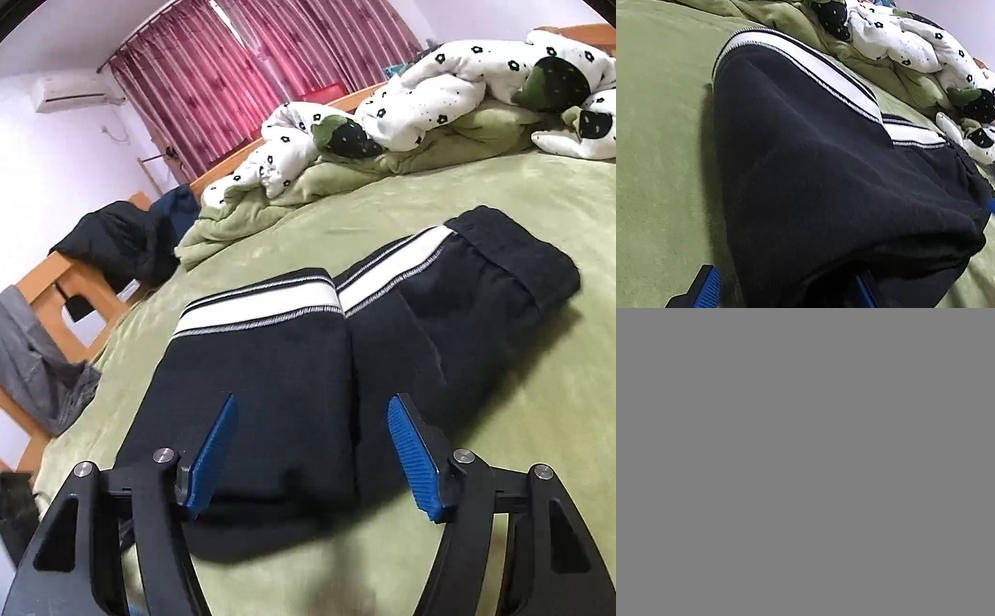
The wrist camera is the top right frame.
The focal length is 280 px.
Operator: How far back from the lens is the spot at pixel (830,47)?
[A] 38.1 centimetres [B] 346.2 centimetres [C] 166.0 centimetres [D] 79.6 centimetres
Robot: D
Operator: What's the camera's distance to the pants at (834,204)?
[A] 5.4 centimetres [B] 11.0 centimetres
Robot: B
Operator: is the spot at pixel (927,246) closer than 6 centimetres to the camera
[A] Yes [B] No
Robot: B
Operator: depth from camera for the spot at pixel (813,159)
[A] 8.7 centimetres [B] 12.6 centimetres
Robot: B
